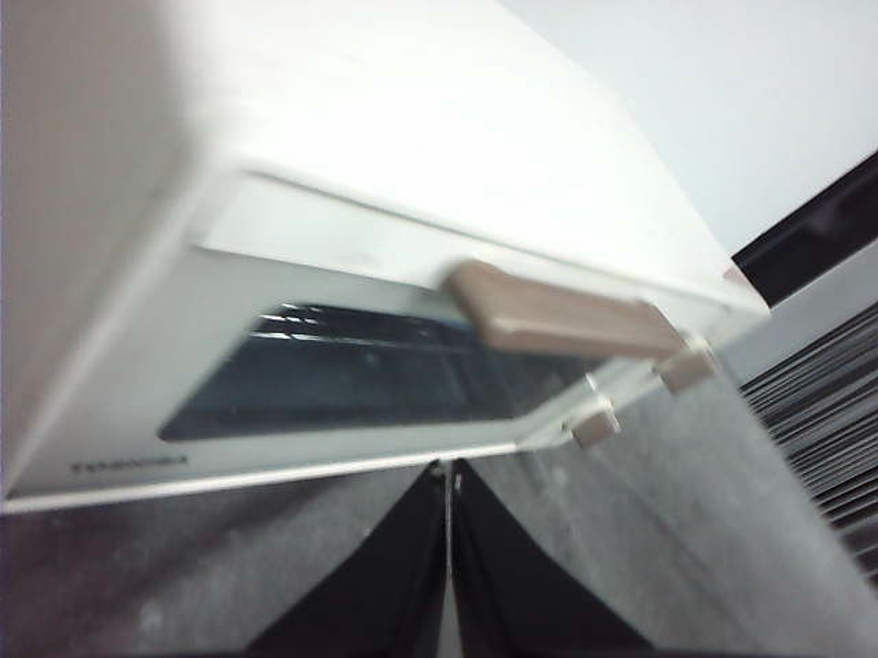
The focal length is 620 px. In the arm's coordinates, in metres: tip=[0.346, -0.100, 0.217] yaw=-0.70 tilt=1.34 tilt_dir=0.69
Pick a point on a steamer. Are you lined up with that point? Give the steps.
Steamer: at (412, 177)
Where the gripper would land if it went straight down: below the image
Error right in the image ≈ -0.029 m
Error up in the image ≈ 0.067 m
Image right, in the arm's axes = (cos(yaw), sin(yaw)) = (cos(-0.70), sin(-0.70)) = (0.765, -0.644)
Image up, in the arm's axes = (-sin(yaw), cos(yaw)) = (0.644, 0.765)
Move = error right × image right + error up × image up = -0.029 × (0.765, -0.644) + 0.067 × (0.644, 0.765) = (0.021, 0.070) m
Goal = tip + move = (0.346, -0.100) + (0.021, 0.070) = (0.367, -0.030) m
Length of the move = √(0.021² + 0.070²) = 0.073 m
Lined up (within 0.02 m)? 0.073 ≥ 0.02, so no
